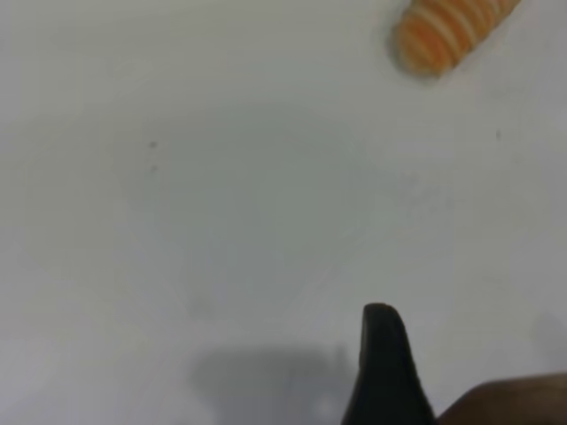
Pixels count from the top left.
Query: depth of the spot at pixel <506, 276>
Options: 0.740 meters | 0.406 meters | 2.464 meters | 1.350 meters
Result: 0.406 meters
Query: How far is the spot at pixel <52, 92> from me, looking through this camera?
Options: 0.665 meters | 0.290 meters | 0.439 meters
Result: 0.439 meters
Query: Estimate how far from the lens the spot at pixel <355, 206> is.
Options: 0.145 meters | 0.417 meters | 0.086 meters | 0.246 meters
Result: 0.417 meters
Query: How far is the spot at pixel <423, 341> from where the picture was taken?
Options: 0.394 meters | 0.206 meters
Result: 0.394 meters
Query: Using depth, how far is the spot at pixel <506, 276> from the spot at pixel <181, 360>?
Options: 0.415 meters | 0.146 meters | 0.246 meters
Result: 0.246 meters
Query: What's the straight distance from the spot at pixel <355, 206> over to the spot at pixel <423, 341>?
Options: 0.234 meters | 0.161 meters | 0.111 meters | 0.076 meters
Result: 0.111 meters
